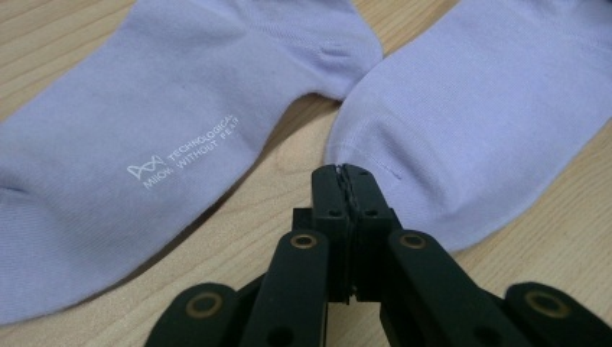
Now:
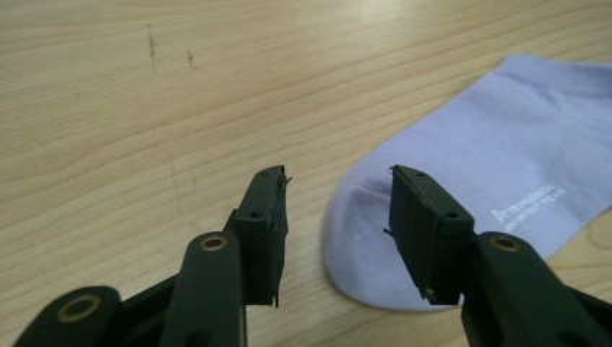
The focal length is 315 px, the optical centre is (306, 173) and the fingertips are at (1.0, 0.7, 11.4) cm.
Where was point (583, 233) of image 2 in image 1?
[269, 162]
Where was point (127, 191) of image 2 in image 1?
out of view
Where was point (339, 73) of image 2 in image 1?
out of view
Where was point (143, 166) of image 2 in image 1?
out of view
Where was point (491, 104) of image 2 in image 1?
[158, 29]
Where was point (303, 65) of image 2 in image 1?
out of view
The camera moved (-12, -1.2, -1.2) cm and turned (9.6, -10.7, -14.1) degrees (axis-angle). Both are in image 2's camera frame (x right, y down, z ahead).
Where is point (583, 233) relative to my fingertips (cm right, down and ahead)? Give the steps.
Same point in image 1: (269, 162)
Lens distortion: small
Corrected for the turn = (269, 162) rotated by (-9.6, 10.7, 14.1) degrees = (325, 213)
Shift in x = 325 − 583 = -258 px
Pixels from centre = 325 − 306 = 19 px
Depth = (focal length × move right − pixels from centre × move ahead) / shift = (315 × (-12) − 19 × (-1.2)) / (-258) = (-3780 − (-22.8)) / (-258) = -3757.2 / (-258) = 14.6 cm
Right of the camera ≈ 13.0 cm
Down from the camera ≈ 2.8 cm
From the fingertips = (right, down, depth) − fingertips = (13.0, 2.8, 14.6) − (1.0, 0.7, 11.4) = (12.0, 2.1, 3.2) cm
Between the fingers? no
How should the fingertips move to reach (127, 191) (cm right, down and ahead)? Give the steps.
Same point in image 1: out of view, so can't triangulate
Depth by eye ≈ 14.7 cm
Right of the camera = (x − centre x) × depth / focal length = (127 − 306) × 14.7 / 315 = -8.4 cm
Down from the camera = (y − centre y) × depth / focal length = (191 − 173) × 14.7 / 315 = 0.8 cm
From the fingertips = (right, down, depth) − fingertips = (-8.4, 0.8, 14.7) − (1.0, 0.7, 11.4) = (-9.4, 0.1, 3.3) cm
Between the fingers? no
